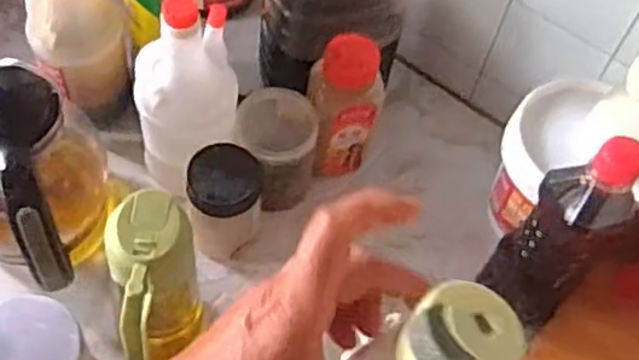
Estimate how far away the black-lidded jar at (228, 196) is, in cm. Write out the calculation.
Opposite edges: (224, 142), (224, 264)
True size ≈ 10.7 cm
Size in pixels = 264 − 142 = 122 px
Focal length ≈ 790 px
Depth = focal length × true size / size in pixels = 790 × 10.7 / 122 = 69.3 cm
